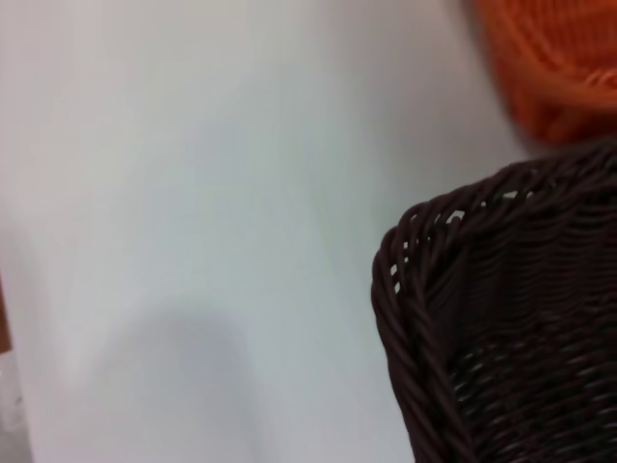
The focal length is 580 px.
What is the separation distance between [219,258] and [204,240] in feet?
0.043

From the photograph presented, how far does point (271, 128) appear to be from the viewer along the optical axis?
0.325 meters

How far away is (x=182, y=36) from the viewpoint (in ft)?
1.123

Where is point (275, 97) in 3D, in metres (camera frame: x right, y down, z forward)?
(-0.022, -0.076, 0.330)

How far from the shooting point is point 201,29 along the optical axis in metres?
0.343

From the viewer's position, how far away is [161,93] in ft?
1.093

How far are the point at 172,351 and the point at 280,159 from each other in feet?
0.385

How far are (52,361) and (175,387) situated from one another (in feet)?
0.217

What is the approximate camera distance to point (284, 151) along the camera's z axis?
1.052 ft

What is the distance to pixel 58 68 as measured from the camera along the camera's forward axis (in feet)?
1.122

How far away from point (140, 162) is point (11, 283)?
0.312 ft

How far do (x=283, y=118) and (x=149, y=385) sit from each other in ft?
0.522

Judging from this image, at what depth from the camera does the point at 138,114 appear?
33.1 cm

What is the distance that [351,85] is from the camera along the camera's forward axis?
332 mm

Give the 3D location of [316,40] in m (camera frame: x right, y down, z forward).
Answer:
(0.001, -0.112, 0.341)

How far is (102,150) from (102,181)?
0.018 meters

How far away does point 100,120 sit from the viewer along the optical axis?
332 mm

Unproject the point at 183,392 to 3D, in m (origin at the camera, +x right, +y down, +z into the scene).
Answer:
(-0.068, 0.082, 0.302)
